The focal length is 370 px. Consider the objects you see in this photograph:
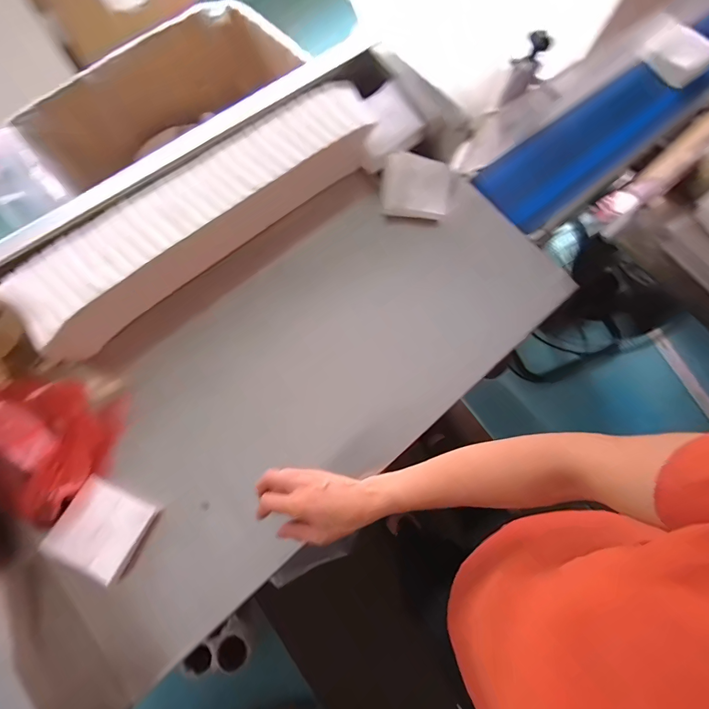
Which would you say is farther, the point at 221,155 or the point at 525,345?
the point at 525,345

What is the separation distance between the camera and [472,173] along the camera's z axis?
644 mm

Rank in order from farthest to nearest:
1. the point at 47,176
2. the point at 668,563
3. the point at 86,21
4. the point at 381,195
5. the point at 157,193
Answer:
the point at 86,21 → the point at 47,176 → the point at 381,195 → the point at 157,193 → the point at 668,563

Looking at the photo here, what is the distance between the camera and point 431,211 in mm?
613

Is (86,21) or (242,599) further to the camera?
(86,21)

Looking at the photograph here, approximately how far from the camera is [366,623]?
3.442 ft

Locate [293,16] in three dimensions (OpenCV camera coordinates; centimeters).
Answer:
(-18.4, -102.4, 111.4)

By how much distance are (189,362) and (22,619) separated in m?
0.34

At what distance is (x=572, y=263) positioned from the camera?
158.0 centimetres

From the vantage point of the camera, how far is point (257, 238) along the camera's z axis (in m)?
0.57

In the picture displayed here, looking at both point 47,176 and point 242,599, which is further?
point 47,176

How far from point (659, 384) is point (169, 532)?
5.812 ft

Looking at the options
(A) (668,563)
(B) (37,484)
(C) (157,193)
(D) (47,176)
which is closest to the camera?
(A) (668,563)

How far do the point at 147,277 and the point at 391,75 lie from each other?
1.609ft

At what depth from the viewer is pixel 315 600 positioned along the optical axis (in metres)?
1.09

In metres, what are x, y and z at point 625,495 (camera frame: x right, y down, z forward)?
(0.226, 0.118, 0.306)

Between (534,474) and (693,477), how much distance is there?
137mm

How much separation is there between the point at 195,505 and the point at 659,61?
47.91 inches

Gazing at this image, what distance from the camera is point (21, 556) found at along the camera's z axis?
0.45 metres

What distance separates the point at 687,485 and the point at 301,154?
1.823 ft

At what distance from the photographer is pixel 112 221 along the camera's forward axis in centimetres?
47.7

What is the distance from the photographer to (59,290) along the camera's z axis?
44.8 cm

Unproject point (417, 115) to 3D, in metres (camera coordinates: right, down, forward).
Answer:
(0.104, -0.393, 0.602)
